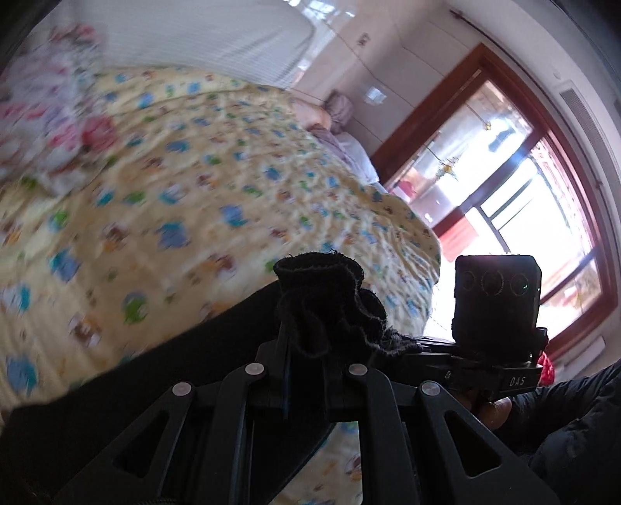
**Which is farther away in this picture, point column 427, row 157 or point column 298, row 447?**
point column 427, row 157

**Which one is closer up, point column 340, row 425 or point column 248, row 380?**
point column 248, row 380

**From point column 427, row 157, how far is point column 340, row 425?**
2204 mm

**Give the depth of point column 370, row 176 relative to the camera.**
1457 mm

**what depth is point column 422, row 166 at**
1874 mm

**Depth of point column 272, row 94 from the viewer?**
536 mm

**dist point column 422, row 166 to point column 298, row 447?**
2267 mm

